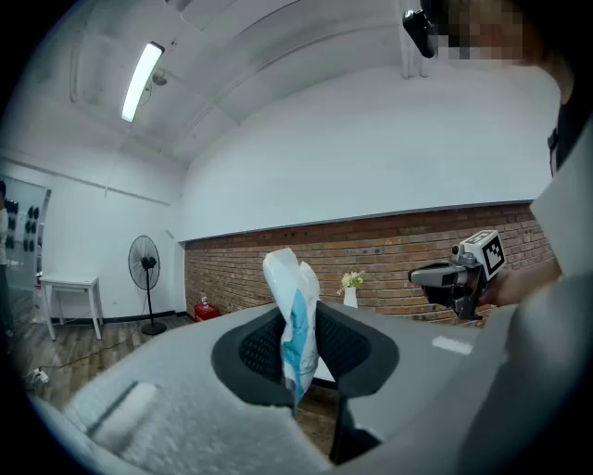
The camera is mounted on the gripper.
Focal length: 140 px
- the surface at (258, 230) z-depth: 1262 millimetres
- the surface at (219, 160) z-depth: 1801 millimetres
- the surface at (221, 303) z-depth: 1570 millimetres
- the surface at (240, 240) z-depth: 1524 millimetres
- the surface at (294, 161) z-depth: 1129 millimetres
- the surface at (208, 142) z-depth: 2023 millimetres
